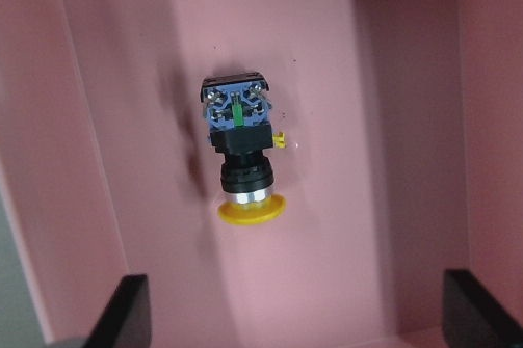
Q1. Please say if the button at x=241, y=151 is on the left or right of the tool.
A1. left

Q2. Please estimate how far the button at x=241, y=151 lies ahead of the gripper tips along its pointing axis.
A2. 0.094 m

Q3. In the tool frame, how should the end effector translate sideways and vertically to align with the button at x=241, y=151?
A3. 0.021 m left; 0.027 m up

